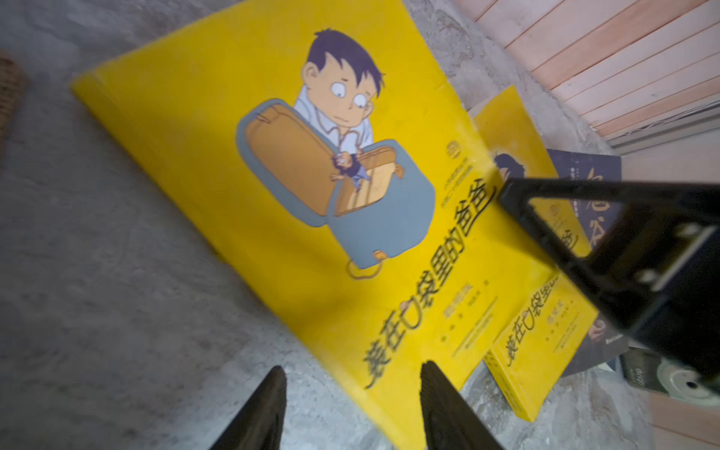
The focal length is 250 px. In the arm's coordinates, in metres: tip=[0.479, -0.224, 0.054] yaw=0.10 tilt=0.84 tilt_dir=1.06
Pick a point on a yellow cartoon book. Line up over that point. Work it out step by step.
Yellow cartoon book: pixel (301, 132)
Going straight down, the gripper lands at: (325, 357)
Gap right in the picture ≈ -0.019 m
Gap up in the picture ≈ 0.093 m
Picture right, in the arm's axes = (cos(yaw), sin(yaw)) = (cos(0.10), sin(0.10)) = (0.995, 0.100)
Picture up, in the arm's axes = (-sin(yaw), cos(yaw)) = (-0.100, 0.995)
Move = gap right · picture right + gap up · picture up = -0.019 · (0.995, 0.100) + 0.093 · (-0.100, 0.995) = (-0.028, 0.091) m
New position = tip + move = (0.479, -0.224) + (-0.028, 0.091) = (0.451, -0.133) m
Distance to move = √((-0.028)² + 0.091²) = 0.095 m
Lined up before moving (within 0.02 m)? 0.095 ≥ 0.02, so no
